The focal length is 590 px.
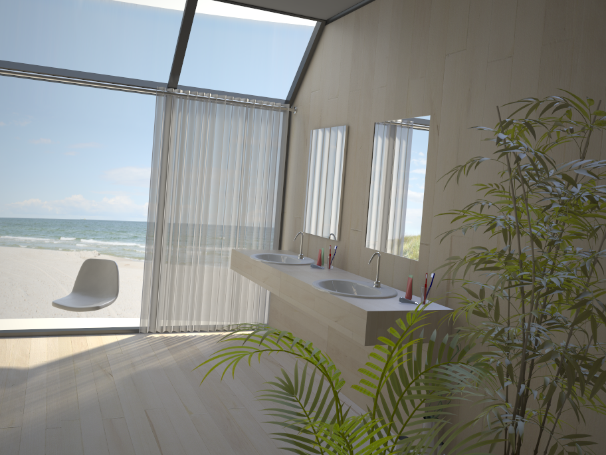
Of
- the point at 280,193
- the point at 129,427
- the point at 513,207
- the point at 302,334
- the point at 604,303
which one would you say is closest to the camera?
the point at 513,207

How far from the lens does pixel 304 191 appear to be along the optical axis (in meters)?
5.09

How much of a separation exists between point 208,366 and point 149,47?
39.4ft

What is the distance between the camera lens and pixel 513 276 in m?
1.87

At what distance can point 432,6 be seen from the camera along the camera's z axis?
344 cm

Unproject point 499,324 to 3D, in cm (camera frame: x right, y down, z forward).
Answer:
(61, 30, 185)

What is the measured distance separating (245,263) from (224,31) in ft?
37.8

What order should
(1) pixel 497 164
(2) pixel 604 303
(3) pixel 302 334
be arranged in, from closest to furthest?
(2) pixel 604 303 < (1) pixel 497 164 < (3) pixel 302 334

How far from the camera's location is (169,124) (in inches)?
194

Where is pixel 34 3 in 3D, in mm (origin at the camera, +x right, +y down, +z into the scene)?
(-6309, -5247, 13599)

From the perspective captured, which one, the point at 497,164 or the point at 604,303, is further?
the point at 497,164

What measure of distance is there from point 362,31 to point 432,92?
109 cm

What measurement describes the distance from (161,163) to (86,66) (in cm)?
1060

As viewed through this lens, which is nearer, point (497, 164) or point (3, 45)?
point (497, 164)

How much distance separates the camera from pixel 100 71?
14.3 m

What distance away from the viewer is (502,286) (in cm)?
188

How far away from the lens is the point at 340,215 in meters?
4.42

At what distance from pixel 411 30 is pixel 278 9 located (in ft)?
4.57

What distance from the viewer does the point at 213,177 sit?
5152mm

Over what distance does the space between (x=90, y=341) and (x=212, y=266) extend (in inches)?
45.4

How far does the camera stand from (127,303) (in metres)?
15.0

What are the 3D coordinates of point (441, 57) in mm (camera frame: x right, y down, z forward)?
(801, -981, 3349)
